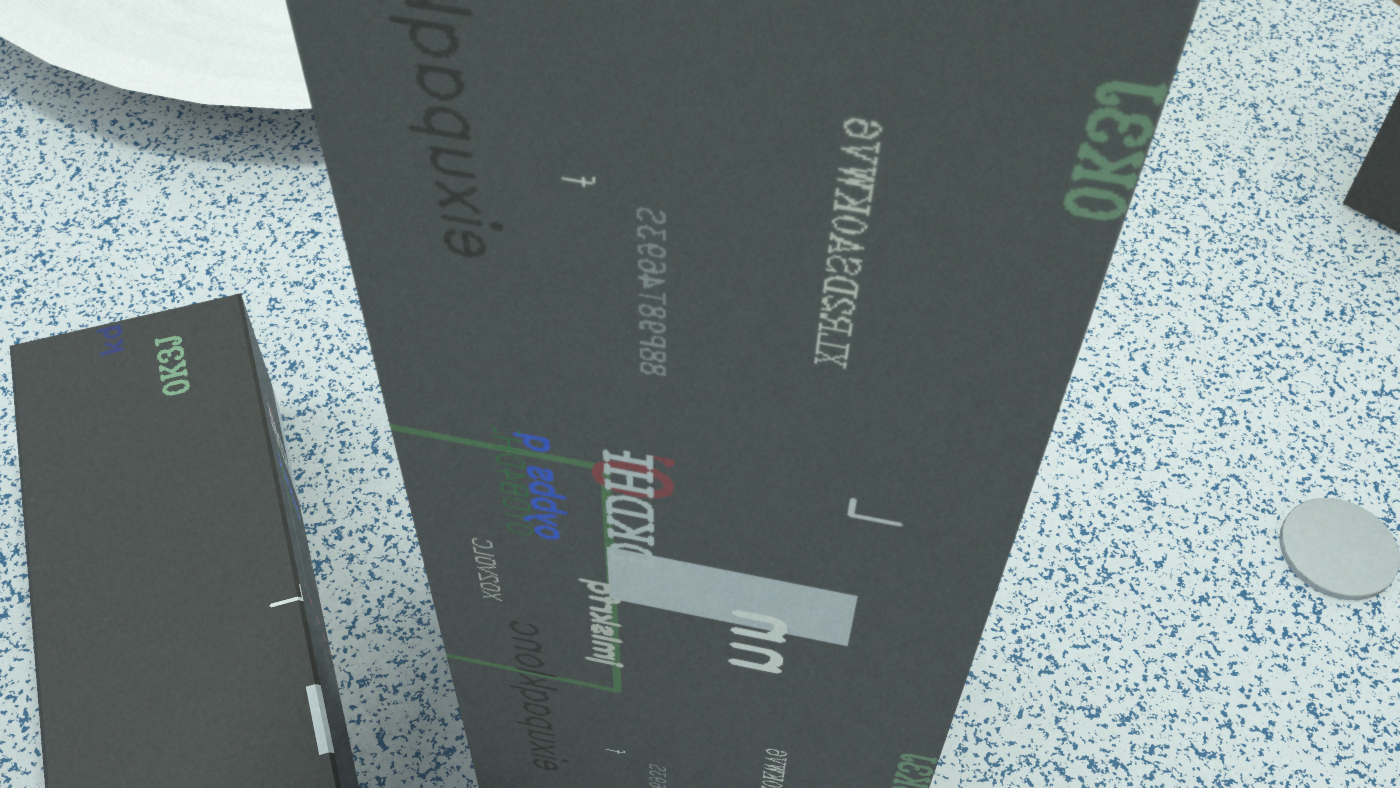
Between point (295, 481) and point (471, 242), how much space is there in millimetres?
198

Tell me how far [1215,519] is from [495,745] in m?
0.170

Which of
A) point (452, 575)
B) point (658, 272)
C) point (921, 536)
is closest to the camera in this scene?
point (658, 272)

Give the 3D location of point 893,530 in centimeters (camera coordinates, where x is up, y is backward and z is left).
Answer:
(-1.5, -16.9, -2.2)

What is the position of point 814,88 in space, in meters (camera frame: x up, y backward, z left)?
(0.024, -0.122, -0.009)

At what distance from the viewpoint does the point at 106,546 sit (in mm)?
273

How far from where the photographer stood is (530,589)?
19.8 cm

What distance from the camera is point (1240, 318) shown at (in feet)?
1.191

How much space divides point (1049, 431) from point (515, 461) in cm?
6.1

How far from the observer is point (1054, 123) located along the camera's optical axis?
0.119m

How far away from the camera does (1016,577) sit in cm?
31.9

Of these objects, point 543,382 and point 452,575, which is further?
point 452,575

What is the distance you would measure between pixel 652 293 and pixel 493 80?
27 mm

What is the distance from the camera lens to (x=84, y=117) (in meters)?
0.398

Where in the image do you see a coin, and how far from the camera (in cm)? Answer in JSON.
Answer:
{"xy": [1339, 549], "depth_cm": 32.2}

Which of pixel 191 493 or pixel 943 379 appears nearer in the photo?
pixel 943 379

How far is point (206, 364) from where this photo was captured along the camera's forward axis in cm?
29.9

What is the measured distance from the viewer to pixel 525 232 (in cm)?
14.3
